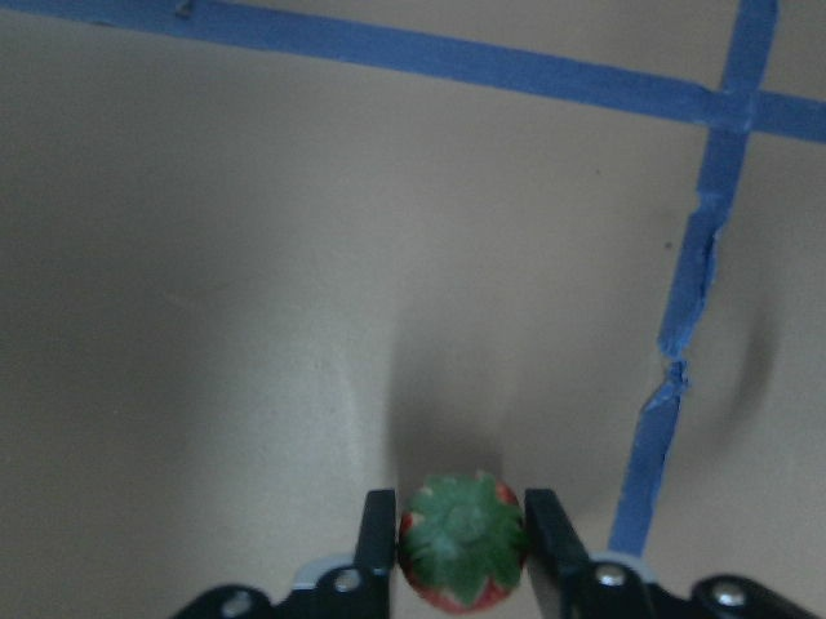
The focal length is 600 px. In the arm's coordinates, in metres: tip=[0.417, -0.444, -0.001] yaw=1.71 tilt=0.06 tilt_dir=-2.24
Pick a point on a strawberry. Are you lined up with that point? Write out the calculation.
Strawberry: pixel (462, 540)
Where the gripper would land: (460, 527)
Gap right in the picture ≈ 0.000 m
Gap up in the picture ≈ 0.008 m, ignoring height (the point only appears below the landing spot because of the viewpoint)
Picture right, in the arm's axes = (cos(yaw), sin(yaw)) = (cos(1.71), sin(1.71)) = (-0.139, 0.990)
Picture up, in the arm's axes = (-sin(yaw), cos(yaw)) = (-0.990, -0.139)
Move = gap right * picture right + gap up * picture up = 0.000 * (-0.139, 0.990) + 0.008 * (-0.990, -0.139) = (-0.008, -0.001) m
Goal = tip + move = (0.417, -0.444) + (-0.008, -0.001) = (0.409, -0.445) m
Distance to move = sqrt((-0.008)^2 + (-0.001)^2) = 0.008 m
Lined up (within 0.02 m)? 0.008 < 0.02, so yes
